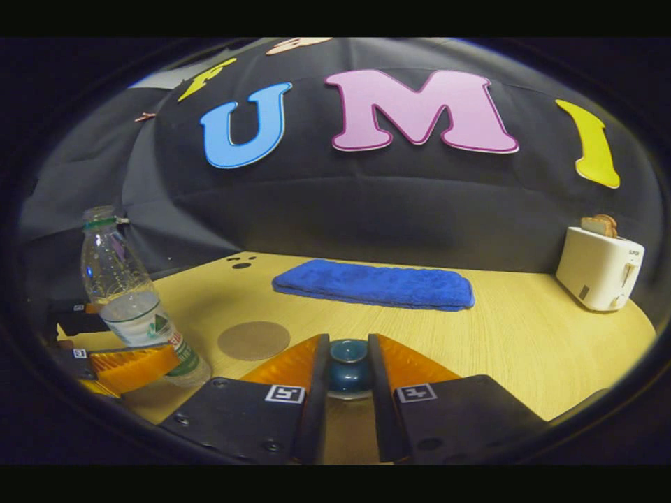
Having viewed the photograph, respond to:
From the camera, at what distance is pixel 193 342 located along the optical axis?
0.664ft

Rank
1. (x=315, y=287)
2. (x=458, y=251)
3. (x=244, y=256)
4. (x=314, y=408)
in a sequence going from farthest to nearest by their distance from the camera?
(x=244, y=256) → (x=458, y=251) → (x=315, y=287) → (x=314, y=408)

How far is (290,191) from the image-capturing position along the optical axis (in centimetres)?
49.0

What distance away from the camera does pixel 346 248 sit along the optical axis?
51.2 centimetres

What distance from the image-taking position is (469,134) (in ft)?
0.90

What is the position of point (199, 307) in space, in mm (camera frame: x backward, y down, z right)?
(-298, 105, -242)

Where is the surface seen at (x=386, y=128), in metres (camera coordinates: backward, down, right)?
(-0.339, -0.281, 0.095)

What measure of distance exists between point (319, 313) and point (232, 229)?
512 millimetres

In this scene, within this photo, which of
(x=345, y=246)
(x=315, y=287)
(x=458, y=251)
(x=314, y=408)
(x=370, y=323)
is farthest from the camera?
(x=345, y=246)

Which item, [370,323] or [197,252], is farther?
[197,252]

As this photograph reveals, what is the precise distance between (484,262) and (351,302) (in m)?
0.32

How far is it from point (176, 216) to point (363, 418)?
2.608 feet

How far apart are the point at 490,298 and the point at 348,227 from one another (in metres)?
0.34

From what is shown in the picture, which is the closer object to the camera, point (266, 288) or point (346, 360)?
point (346, 360)

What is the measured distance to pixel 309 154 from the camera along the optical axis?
0.43 metres

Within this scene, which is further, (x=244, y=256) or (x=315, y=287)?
(x=244, y=256)

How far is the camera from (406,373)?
0.08 meters

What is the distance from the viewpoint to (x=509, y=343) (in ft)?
0.53

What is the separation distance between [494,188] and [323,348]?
0.43 m

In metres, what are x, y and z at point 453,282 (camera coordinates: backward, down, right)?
(-0.324, 0.058, 0.205)

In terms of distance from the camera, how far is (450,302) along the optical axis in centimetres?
26.8

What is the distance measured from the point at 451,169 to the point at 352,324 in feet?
1.18

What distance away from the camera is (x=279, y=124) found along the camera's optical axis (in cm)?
41.0
